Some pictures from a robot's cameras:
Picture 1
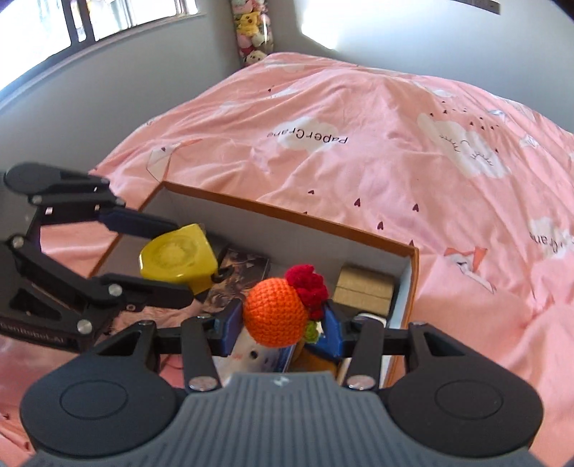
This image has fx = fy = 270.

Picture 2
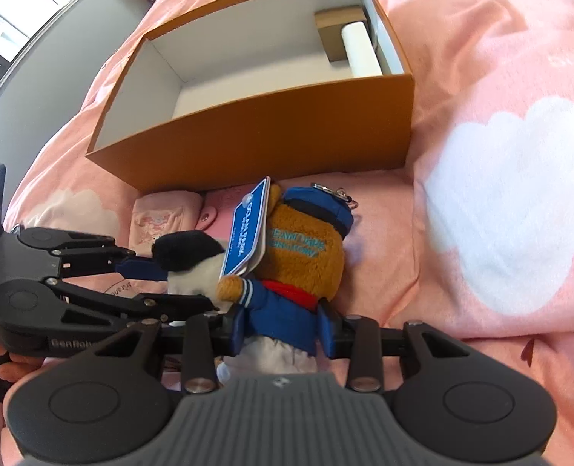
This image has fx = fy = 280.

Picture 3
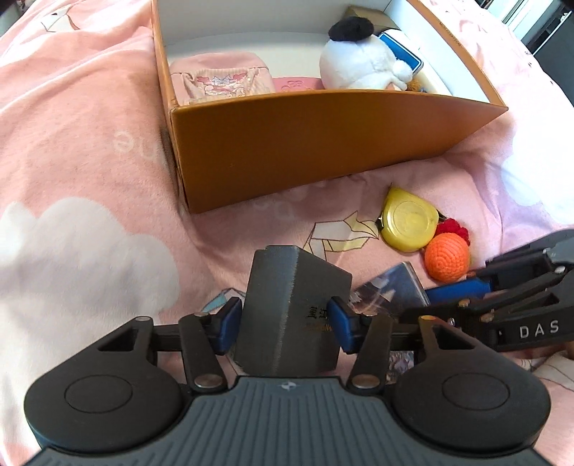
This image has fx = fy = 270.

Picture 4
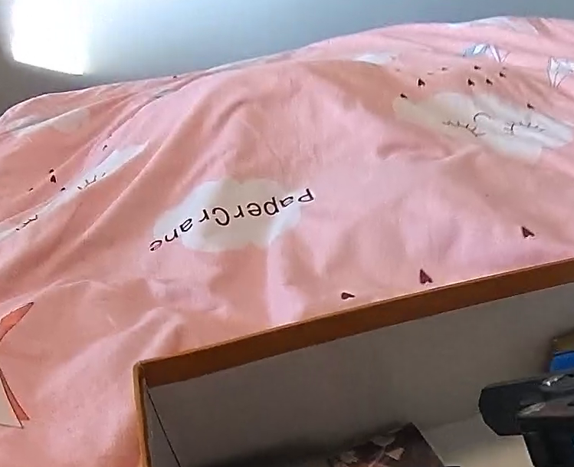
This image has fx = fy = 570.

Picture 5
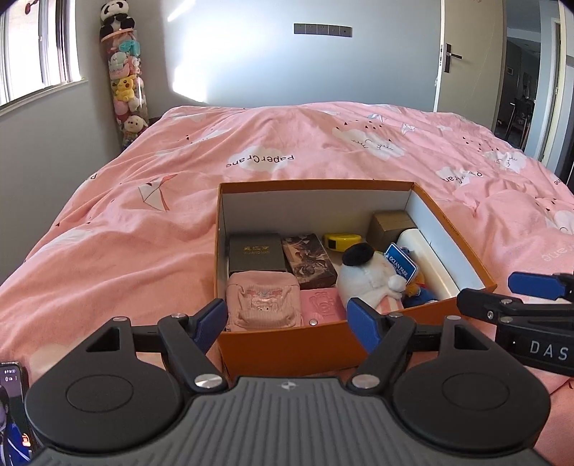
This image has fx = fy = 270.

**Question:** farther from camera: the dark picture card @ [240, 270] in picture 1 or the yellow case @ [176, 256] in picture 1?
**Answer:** Of the dark picture card @ [240, 270] in picture 1 and the yellow case @ [176, 256] in picture 1, the one with the larger depth is the dark picture card.

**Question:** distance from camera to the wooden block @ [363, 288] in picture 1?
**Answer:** The depth of the wooden block @ [363, 288] in picture 1 is 26.1 cm.

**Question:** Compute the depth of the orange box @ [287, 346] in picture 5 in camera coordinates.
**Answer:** The distance between the lens and the orange box @ [287, 346] in picture 5 is 20.9 cm.

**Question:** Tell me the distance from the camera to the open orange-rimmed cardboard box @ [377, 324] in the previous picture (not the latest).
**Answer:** The camera's distance to the open orange-rimmed cardboard box @ [377, 324] in the previous picture (not the latest) comes out to 27.5 cm.

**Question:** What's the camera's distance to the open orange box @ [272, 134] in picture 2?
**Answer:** The open orange box @ [272, 134] in picture 2 lies at roughly 21.1 cm from the camera.

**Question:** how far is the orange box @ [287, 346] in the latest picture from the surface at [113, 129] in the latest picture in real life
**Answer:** In the real scene, the surface at [113, 129] in the latest picture and the orange box @ [287, 346] in the latest picture are separated by 216.7 cm, point to point.

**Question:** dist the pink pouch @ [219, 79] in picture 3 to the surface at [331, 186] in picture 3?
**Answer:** The pink pouch @ [219, 79] in picture 3 and the surface at [331, 186] in picture 3 sit about 13.0 cm from each other.

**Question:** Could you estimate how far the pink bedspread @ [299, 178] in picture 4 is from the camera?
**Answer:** The pink bedspread @ [299, 178] in picture 4 is at a depth of 61.0 cm.

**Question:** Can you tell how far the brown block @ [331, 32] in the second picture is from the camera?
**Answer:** Seen from the camera, the brown block @ [331, 32] in the second picture lies at a depth of 26.6 cm.

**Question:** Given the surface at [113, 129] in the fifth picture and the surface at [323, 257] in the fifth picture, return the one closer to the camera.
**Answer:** Of the surface at [113, 129] in the fifth picture and the surface at [323, 257] in the fifth picture, the one in front from the camera's view is the surface at [323, 257] in the fifth picture.

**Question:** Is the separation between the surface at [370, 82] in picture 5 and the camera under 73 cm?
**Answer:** no

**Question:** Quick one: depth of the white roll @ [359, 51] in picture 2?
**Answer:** The image puts the white roll @ [359, 51] in picture 2 at a depth of 23.6 cm.

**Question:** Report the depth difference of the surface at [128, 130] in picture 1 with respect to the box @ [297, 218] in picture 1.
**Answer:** The surface at [128, 130] in picture 1 is more remote from the camera than the box @ [297, 218] in picture 1 by 103.3 cm.

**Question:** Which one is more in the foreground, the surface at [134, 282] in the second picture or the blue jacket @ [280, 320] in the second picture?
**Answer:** Of the blue jacket @ [280, 320] in the second picture and the surface at [134, 282] in the second picture, the one nearer the lens is the blue jacket @ [280, 320] in the second picture.

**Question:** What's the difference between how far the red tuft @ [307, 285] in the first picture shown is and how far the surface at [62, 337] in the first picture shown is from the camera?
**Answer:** Subtracting the depth of the surface at [62, 337] in the first picture shown from that of the red tuft @ [307, 285] in the first picture shown gives 5.8 cm.

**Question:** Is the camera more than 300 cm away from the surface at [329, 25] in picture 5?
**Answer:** no

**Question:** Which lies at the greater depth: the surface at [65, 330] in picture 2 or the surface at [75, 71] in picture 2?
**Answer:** Of the surface at [65, 330] in picture 2 and the surface at [75, 71] in picture 2, the one sitting further away is the surface at [75, 71] in picture 2.

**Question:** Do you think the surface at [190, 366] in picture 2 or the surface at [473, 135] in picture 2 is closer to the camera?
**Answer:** Of the surface at [190, 366] in picture 2 and the surface at [473, 135] in picture 2, the lower depth value goes to the surface at [190, 366] in picture 2.

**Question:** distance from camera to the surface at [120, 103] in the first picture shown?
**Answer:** The image puts the surface at [120, 103] in the first picture shown at a depth of 116.3 cm.

